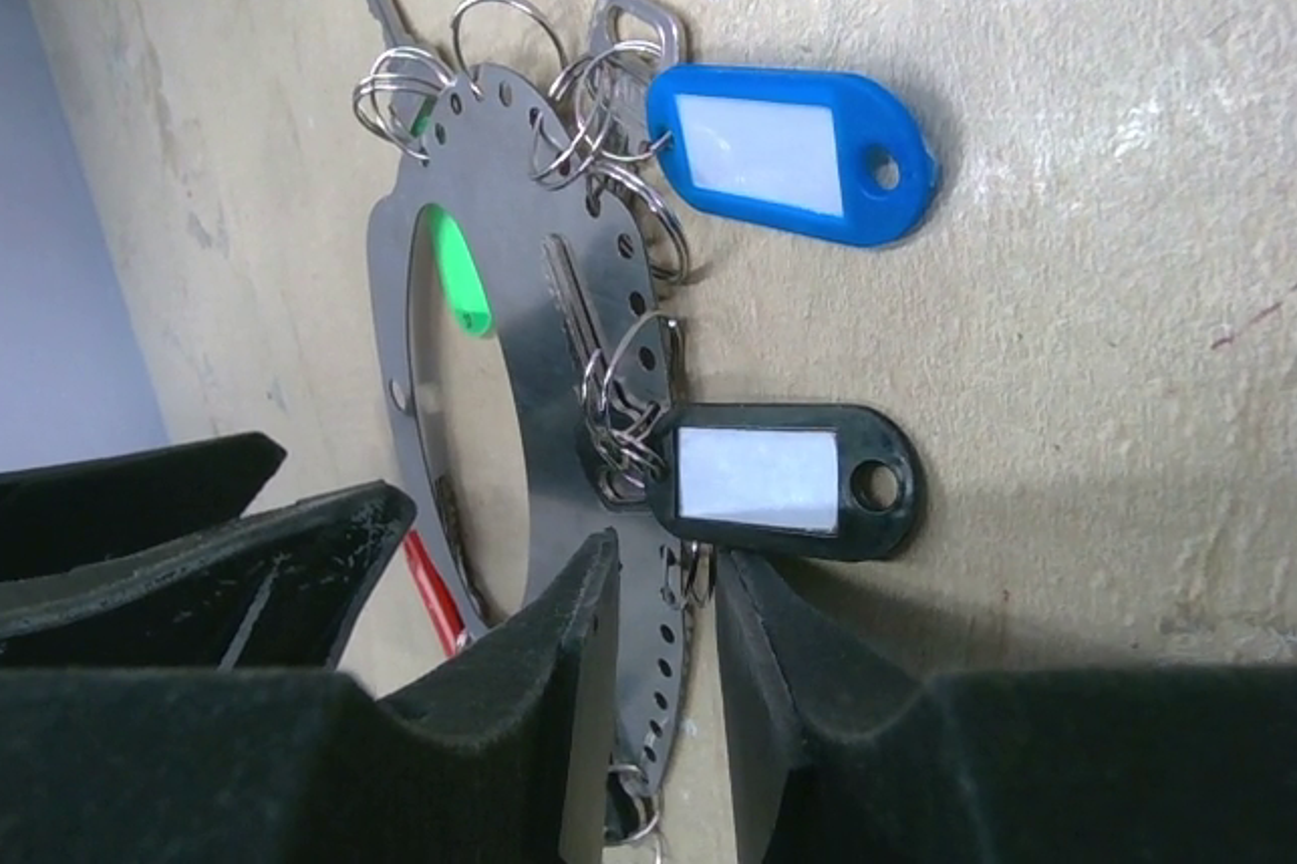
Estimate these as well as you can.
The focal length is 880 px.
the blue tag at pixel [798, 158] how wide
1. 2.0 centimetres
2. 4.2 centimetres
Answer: 1.
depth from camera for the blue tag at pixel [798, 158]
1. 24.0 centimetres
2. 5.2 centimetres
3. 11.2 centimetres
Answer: 3.
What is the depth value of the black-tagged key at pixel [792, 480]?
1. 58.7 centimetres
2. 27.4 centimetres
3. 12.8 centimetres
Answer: 3.
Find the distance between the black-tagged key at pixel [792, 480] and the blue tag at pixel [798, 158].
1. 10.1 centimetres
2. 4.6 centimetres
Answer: 2.
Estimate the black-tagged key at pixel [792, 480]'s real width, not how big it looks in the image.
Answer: 2.2 centimetres
